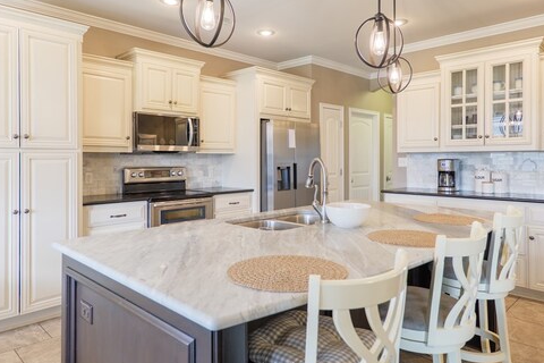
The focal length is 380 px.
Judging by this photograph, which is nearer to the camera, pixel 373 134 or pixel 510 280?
pixel 510 280

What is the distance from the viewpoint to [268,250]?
5.27 feet

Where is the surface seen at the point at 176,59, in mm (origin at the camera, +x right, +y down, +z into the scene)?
(-977, -1246, 3877)

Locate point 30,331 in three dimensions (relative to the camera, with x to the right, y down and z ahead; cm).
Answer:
(-175, 108, 287)

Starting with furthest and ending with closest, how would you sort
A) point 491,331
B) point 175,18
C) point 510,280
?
point 175,18, point 491,331, point 510,280

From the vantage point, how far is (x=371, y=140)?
6159 millimetres

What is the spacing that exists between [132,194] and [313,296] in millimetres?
3307

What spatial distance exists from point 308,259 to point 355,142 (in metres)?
4.64

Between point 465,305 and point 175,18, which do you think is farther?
point 175,18

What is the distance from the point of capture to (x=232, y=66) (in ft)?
16.0

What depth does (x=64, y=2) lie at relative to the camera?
10.7ft

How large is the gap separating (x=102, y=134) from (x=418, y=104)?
130 inches

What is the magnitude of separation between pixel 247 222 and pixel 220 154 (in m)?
2.58

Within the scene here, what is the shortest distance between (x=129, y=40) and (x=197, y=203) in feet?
6.00

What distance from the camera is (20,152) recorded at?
9.21 feet

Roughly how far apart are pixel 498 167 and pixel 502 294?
2457 millimetres

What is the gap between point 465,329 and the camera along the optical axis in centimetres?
155

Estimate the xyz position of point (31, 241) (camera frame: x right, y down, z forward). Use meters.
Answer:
(-1.78, 0.44, 2.91)

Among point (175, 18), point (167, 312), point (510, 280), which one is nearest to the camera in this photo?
point (167, 312)

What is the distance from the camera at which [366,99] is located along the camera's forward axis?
6.03 meters

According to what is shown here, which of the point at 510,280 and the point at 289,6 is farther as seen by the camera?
the point at 289,6

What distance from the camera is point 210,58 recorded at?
15.1ft

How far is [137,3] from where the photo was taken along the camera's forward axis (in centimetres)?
330
